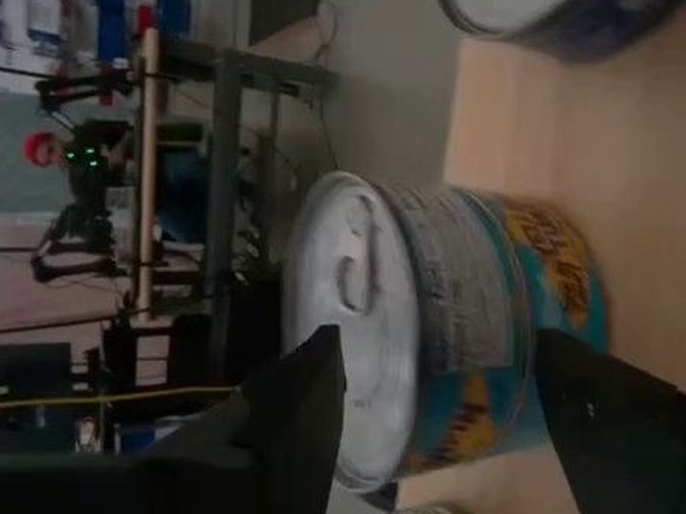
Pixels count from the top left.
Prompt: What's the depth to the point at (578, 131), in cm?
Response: 13.9 centimeters

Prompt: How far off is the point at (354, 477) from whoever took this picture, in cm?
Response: 13.0 centimeters

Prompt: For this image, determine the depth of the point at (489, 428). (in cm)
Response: 11.7 centimeters

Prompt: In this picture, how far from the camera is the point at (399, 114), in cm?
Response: 192.6 centimeters

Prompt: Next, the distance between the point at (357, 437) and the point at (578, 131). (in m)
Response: 0.106 meters

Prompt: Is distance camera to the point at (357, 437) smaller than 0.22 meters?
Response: yes

